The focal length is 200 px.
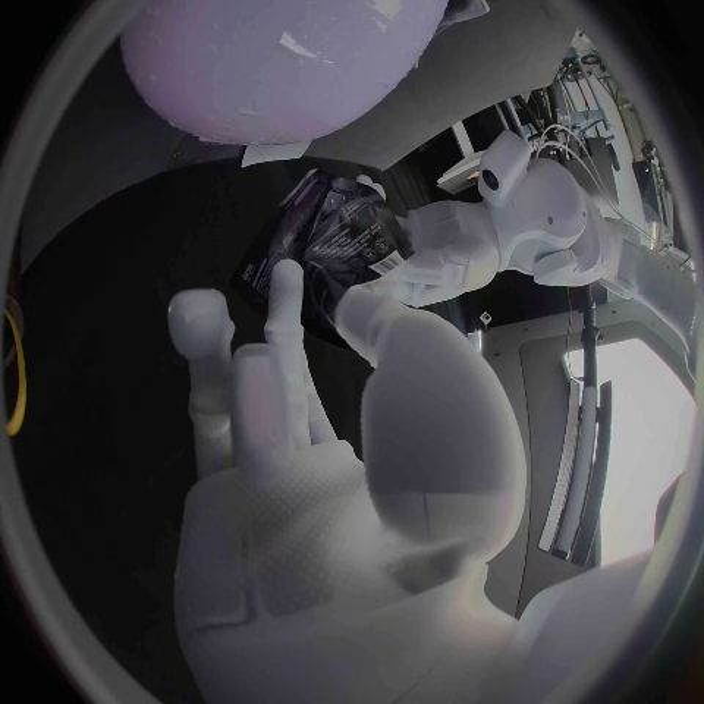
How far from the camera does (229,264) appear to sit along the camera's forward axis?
49.5 cm

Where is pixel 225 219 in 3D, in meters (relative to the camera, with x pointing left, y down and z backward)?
(0.374, -0.325, -0.483)

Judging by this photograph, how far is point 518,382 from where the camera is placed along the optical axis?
5.096 ft

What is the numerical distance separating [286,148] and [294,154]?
0.030m

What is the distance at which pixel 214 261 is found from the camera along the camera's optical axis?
46.3cm

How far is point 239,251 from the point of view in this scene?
0.519 metres

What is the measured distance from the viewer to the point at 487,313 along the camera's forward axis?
2429 mm

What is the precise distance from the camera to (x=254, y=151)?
218 millimetres

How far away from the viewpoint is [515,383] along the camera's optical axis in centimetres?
157.2

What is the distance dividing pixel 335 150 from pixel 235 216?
1.214 feet

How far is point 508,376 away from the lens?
1695 mm

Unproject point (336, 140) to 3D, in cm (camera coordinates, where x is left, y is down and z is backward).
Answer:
(2.2, -33.9, -30.8)

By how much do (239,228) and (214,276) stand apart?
0.521 ft
